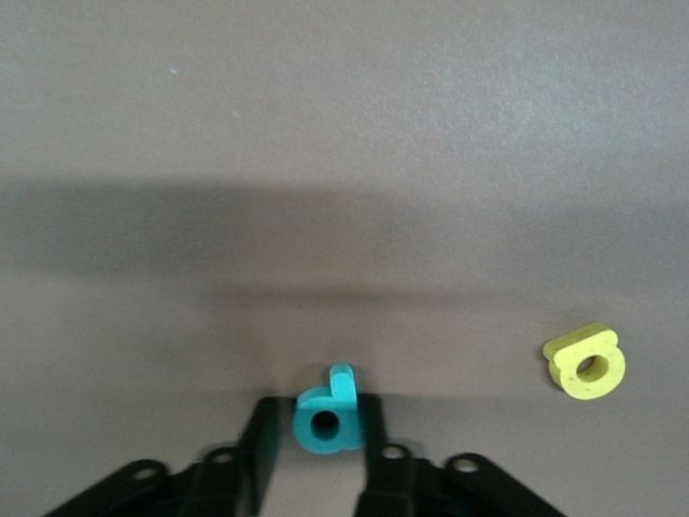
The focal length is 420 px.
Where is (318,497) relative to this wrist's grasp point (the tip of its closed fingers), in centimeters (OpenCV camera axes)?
(-0.2, 3.1, 0.2)

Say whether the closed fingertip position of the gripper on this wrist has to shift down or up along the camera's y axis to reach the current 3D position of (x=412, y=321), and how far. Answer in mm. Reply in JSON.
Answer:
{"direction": "up", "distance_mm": 41}

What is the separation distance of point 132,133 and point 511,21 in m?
0.123

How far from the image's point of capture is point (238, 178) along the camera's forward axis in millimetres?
136

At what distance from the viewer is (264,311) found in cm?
14.7

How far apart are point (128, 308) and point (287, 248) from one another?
60 mm

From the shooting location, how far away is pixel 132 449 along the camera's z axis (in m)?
0.157

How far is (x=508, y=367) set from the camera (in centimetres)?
15.6

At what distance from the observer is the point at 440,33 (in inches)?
5.04

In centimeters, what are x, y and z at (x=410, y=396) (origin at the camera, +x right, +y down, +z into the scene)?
(2.4, 5.0, 15.7)

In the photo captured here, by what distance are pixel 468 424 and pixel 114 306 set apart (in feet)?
0.451

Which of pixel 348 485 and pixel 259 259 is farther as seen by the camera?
pixel 348 485

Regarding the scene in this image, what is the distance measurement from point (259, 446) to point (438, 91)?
0.125m

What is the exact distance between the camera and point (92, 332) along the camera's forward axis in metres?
0.146

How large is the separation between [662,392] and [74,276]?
222 mm

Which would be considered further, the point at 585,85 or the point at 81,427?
the point at 81,427

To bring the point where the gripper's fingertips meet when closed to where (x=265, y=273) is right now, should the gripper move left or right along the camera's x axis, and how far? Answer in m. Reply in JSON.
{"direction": "left", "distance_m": 0.018}

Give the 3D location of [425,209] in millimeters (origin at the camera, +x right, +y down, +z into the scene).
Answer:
(26, -18, 141)

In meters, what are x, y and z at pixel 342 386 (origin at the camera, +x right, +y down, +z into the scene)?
(-0.002, 0.043, 0.145)

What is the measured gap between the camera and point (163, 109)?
5.10 inches

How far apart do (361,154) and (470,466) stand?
9.6 cm

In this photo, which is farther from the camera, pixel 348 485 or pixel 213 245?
pixel 348 485

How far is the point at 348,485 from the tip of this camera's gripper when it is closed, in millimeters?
28

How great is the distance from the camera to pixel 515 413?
0.161 meters

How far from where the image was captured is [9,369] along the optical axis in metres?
0.148
